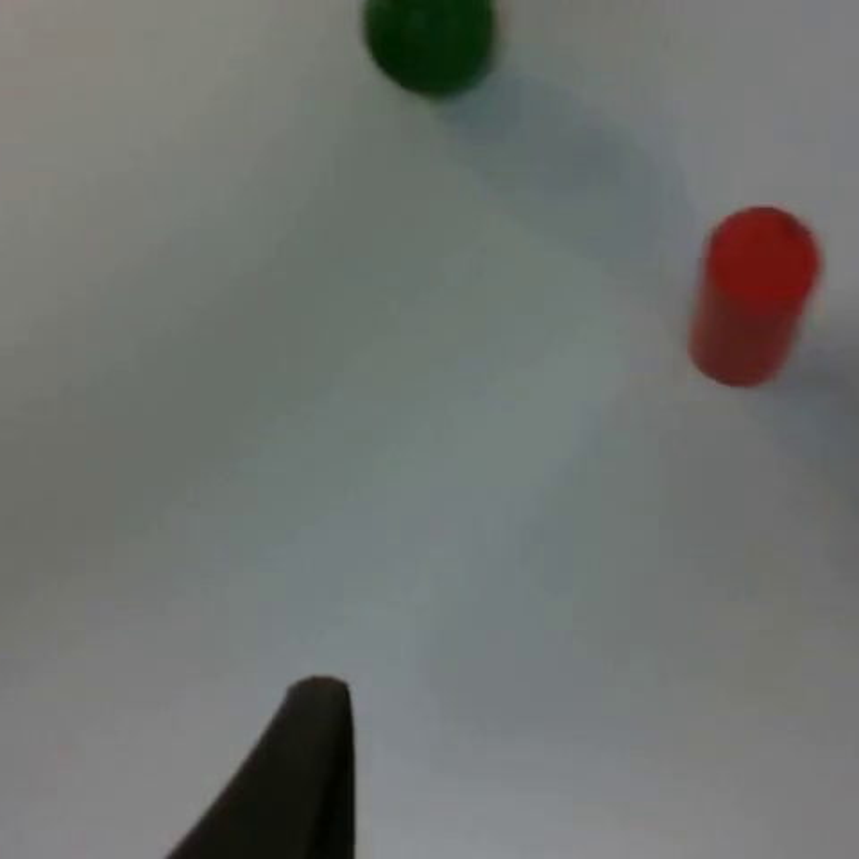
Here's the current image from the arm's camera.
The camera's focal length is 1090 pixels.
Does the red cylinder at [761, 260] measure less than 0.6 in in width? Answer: no
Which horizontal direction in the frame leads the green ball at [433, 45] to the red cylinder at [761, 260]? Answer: right
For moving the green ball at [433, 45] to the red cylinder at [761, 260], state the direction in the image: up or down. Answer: down
